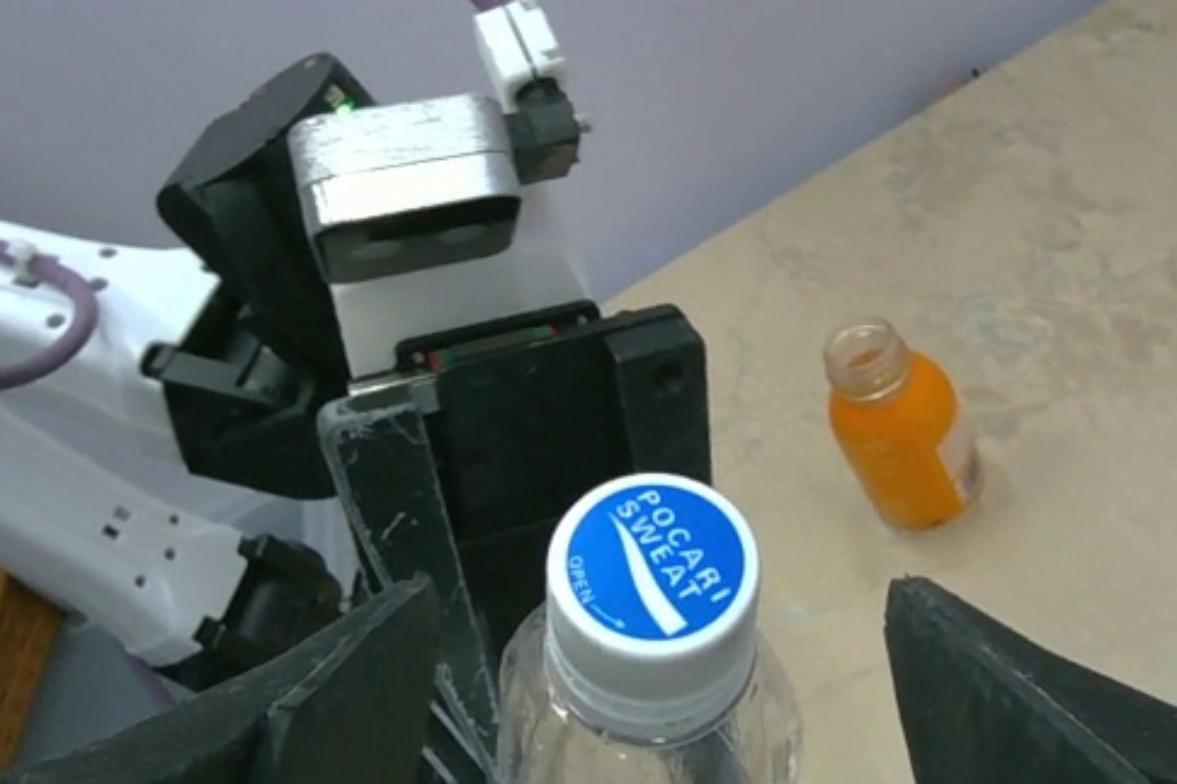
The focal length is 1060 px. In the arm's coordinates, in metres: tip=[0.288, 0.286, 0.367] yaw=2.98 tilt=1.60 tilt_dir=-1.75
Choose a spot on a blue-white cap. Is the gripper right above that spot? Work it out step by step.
Blue-white cap: at (649, 557)
Going straight down, the gripper lands at: (661, 600)
Offset right in the image ≈ 0.001 m
Offset up in the image ≈ 0.003 m
Image right, in the arm's axes = (cos(yaw), sin(yaw)) = (cos(2.98), sin(2.98)) = (-0.987, 0.161)
Image up, in the arm's axes = (-sin(yaw), cos(yaw)) = (-0.161, -0.987)
Move = offset right × image right + offset up × image up = 0.001 × (-0.987, 0.161) + 0.003 × (-0.161, -0.987) = (-0.001, -0.003) m
Target = tip + move = (0.288, 0.286) + (-0.001, -0.003) = (0.287, 0.283) m
Distance to move = √((-0.001)² + (-0.003)²) = 0.003 m
Lined up (within 0.02 m)? 0.003 < 0.02, so yes
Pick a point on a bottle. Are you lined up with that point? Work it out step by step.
Bottle: at (899, 425)
Going straight down, the gripper lands at: (661, 600)
Offset right in the image ≈ 0.004 m
Offset up in the image ≈ 0.269 m
Image right, in the arm's axes = (cos(yaw), sin(yaw)) = (cos(2.98), sin(2.98)) = (-0.987, 0.161)
Image up, in the arm's axes = (-sin(yaw), cos(yaw)) = (-0.161, -0.987)
Move = offset right × image right + offset up × image up = 0.004 × (-0.987, 0.161) + 0.269 × (-0.161, -0.987) = (-0.047, -0.265) m
Target = tip + move = (0.288, 0.286) + (-0.047, -0.265) = (0.241, 0.021) m
Distance to move = √((-0.047)² + (-0.265)²) = 0.269 m
Lined up (within 0.02 m)? 0.269 ≥ 0.02, so no
